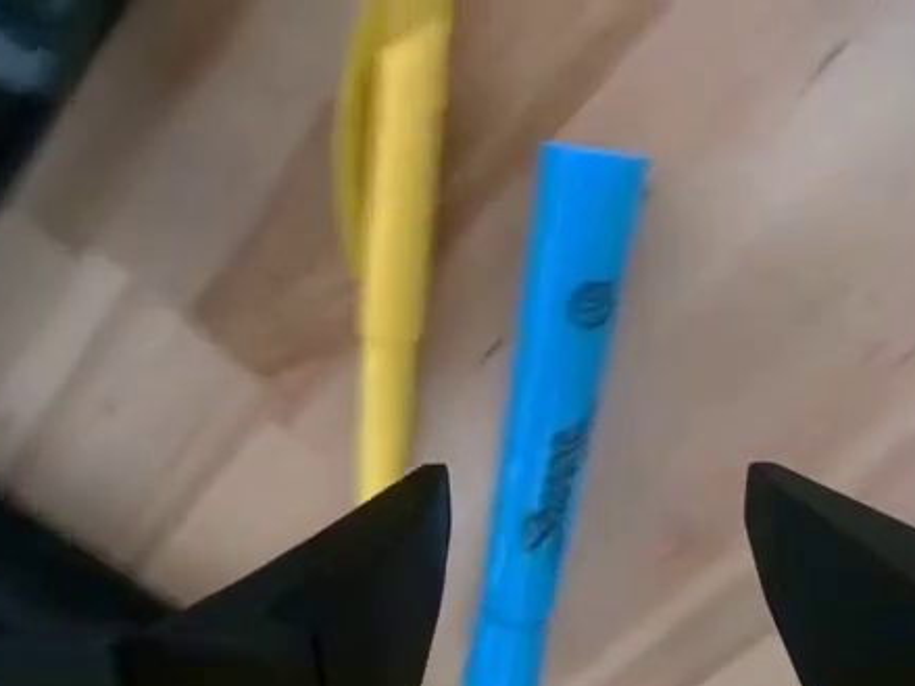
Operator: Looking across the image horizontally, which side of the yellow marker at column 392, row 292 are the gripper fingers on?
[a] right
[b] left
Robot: a
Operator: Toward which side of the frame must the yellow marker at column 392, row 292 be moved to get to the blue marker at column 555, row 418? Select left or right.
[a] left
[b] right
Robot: b
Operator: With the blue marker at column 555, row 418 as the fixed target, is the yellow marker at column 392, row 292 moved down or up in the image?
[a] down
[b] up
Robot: a
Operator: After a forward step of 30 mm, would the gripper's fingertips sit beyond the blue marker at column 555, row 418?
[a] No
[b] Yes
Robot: b
